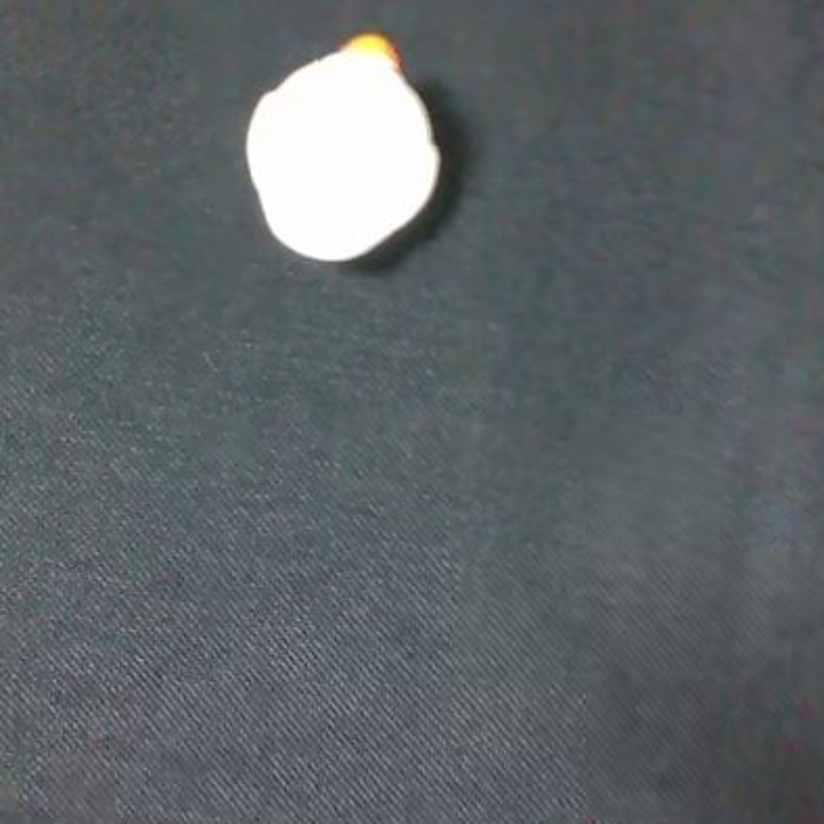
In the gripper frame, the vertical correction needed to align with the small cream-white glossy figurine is 4 mm up.
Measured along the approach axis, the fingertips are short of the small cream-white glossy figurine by 212 mm.
